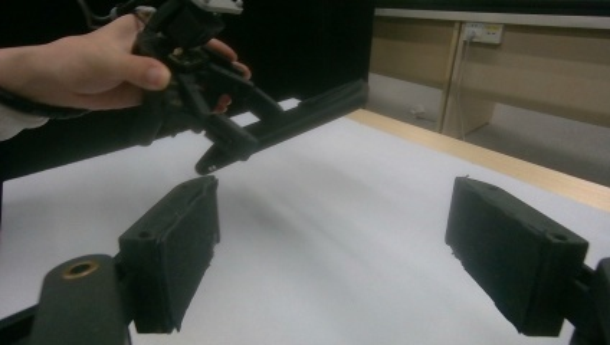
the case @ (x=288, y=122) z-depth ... 10.7 inches
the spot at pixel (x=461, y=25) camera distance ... 58.5 inches
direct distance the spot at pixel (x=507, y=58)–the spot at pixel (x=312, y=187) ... 57.9 inches
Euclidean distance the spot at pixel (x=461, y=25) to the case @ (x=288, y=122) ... 62.2 inches
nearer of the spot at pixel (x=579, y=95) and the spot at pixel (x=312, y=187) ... the spot at pixel (x=312, y=187)
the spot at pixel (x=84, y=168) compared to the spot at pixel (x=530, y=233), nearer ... the spot at pixel (x=530, y=233)
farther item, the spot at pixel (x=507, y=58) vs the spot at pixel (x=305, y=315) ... the spot at pixel (x=507, y=58)
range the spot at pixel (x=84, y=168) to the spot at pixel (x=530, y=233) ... 20.8 inches
